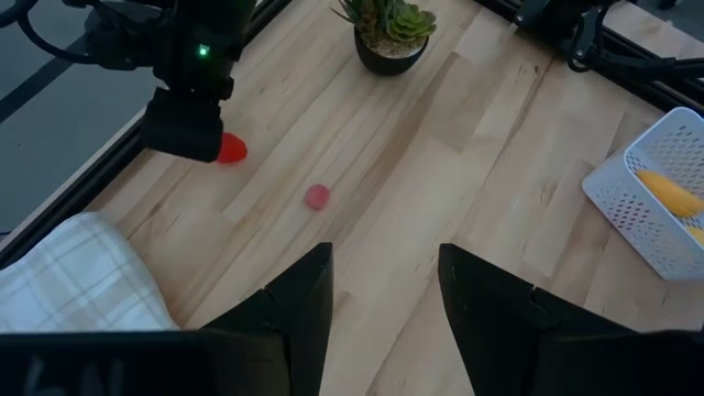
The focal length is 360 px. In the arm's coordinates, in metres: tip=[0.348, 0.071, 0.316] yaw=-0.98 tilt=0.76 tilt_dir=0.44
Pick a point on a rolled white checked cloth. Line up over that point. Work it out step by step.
Rolled white checked cloth: at (66, 276)
Spot straight below the gripper: (324, 327)
Gap right in the picture ≈ -0.249 m
Gap up in the picture ≈ 0.038 m
Picture right, in the arm's axes = (cos(yaw), sin(yaw)) = (cos(-0.98), sin(-0.98)) = (0.557, -0.830)
Picture up, in the arm's axes = (-sin(yaw), cos(yaw)) = (0.830, 0.557)
Move = gap right × picture right + gap up × picture up = -0.249 × (0.557, -0.830) + 0.038 × (0.830, 0.557) = (-0.107, 0.228) m
New position = tip + move = (0.348, 0.071) + (-0.107, 0.228) = (0.241, 0.299) m
Distance to move = √((-0.107)² + 0.228²) = 0.252 m
Lined up to begin with (within 0.02 m)? 0.252 ≥ 0.02, so no
